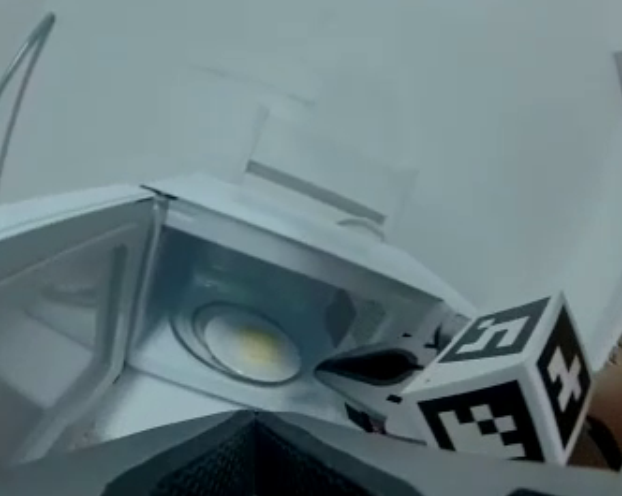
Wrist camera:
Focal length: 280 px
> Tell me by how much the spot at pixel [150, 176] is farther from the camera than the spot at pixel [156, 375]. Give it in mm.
215
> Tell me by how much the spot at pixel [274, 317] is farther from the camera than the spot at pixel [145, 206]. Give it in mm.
306
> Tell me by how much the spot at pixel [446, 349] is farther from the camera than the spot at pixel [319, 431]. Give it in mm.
73
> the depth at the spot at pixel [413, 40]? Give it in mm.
546
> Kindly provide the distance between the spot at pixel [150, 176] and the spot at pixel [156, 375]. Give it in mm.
415
